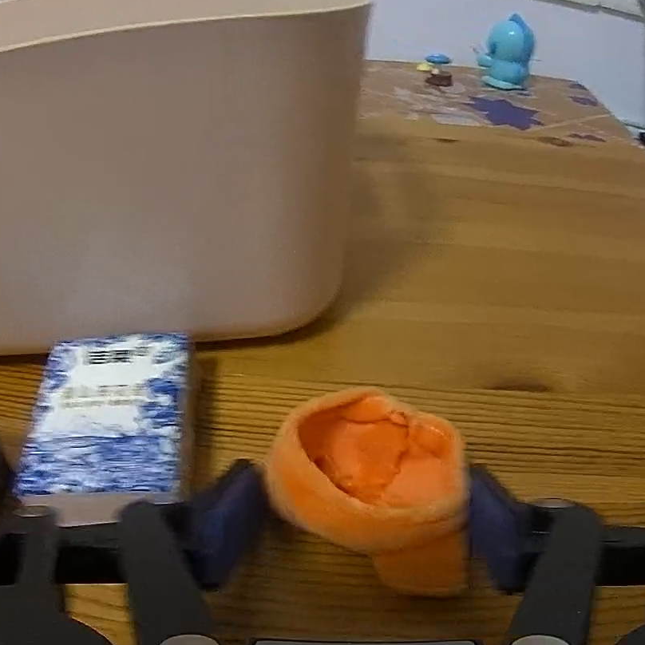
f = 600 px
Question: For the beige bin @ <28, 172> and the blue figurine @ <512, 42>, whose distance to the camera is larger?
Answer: The blue figurine.

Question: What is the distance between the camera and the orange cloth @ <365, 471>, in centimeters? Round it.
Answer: 14 cm.

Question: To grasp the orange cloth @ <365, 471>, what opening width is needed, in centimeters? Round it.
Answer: 5 cm.

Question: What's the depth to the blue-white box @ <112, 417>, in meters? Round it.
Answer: 0.16 m.

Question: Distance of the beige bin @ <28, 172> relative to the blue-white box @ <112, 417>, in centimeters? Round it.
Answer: 8 cm.

